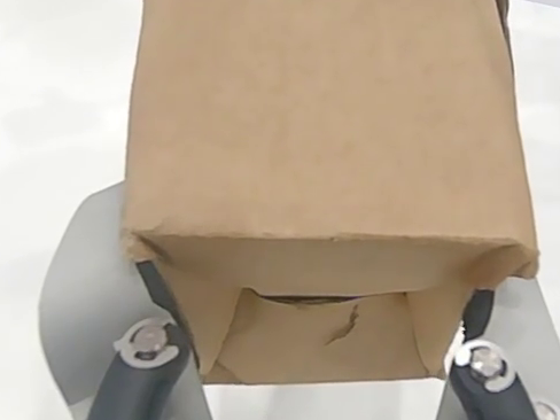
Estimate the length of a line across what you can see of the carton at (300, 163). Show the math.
True span ≈ 7.3 cm
Opposite edges: (126, 151), (528, 180)
Span in the image = sqrt((528 - 126)^2 + (180 - 151)^2) = 403 px
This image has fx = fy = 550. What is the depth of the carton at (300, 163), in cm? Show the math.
Distance = focal length * true span / span in the image = 550 * 7.3 / 403 = 10.0 cm
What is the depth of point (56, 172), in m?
0.32
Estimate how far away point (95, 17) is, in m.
0.44
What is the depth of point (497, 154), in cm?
10.1
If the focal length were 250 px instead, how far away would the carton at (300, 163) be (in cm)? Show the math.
Distance = focal length * true span / span in the image = 250 * 7.3 / 403 = 4.5 cm
